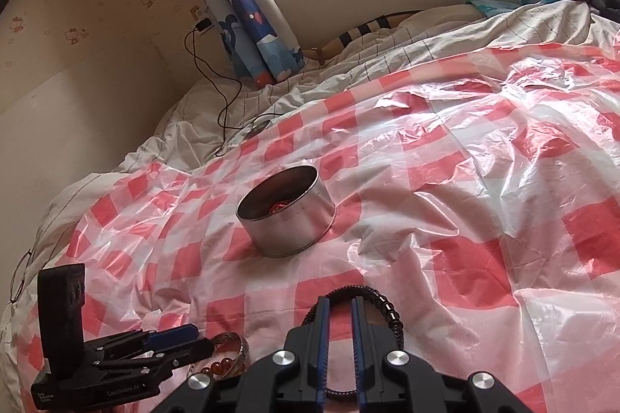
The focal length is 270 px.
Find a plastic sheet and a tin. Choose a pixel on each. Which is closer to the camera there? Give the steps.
Plastic sheet: pixel (517, 207), depth ≈ 17.2 cm
Tin: pixel (286, 221), depth ≈ 24.8 cm
Compare the depths: 17.2 < 24.8
Closer to the camera: plastic sheet
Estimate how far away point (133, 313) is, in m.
0.336
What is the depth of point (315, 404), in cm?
6.6
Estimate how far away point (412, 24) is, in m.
0.649
